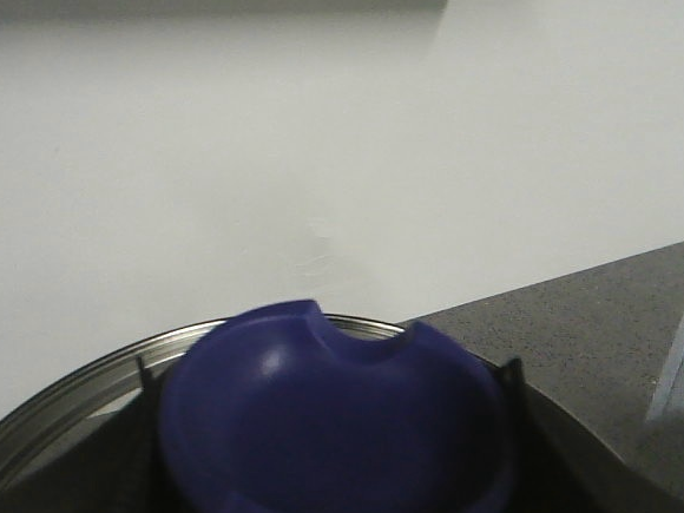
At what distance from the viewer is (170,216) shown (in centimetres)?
37.2

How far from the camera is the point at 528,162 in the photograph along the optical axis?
499mm

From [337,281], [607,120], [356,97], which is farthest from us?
[607,120]

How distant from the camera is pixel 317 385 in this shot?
10.8 centimetres

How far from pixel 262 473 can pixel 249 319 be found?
2.9 cm

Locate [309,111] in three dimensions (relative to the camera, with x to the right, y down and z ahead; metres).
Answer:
(-0.022, -0.097, 0.385)

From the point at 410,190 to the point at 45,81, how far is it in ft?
0.851

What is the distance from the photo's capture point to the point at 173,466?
85 millimetres

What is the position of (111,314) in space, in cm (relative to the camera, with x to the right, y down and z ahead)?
(-15.1, 3.8, 38.5)

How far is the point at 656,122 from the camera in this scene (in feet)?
1.793

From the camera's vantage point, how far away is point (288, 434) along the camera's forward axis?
10.2cm

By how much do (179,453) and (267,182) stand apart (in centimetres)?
31.8

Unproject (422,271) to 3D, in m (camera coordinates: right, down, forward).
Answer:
(0.070, 0.013, 0.500)

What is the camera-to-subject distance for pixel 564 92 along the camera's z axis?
482 mm

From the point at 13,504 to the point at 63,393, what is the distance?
13.6 centimetres

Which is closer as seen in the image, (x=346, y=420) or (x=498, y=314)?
(x=346, y=420)

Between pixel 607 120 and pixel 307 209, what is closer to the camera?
pixel 307 209

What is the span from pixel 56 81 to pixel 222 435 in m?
0.278

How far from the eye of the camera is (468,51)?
1.386 feet

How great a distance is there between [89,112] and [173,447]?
285mm

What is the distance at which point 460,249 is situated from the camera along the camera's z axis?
0.509 m

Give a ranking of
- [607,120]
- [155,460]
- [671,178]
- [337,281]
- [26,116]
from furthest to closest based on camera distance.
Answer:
[671,178], [607,120], [337,281], [26,116], [155,460]

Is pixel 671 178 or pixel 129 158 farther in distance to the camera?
pixel 671 178
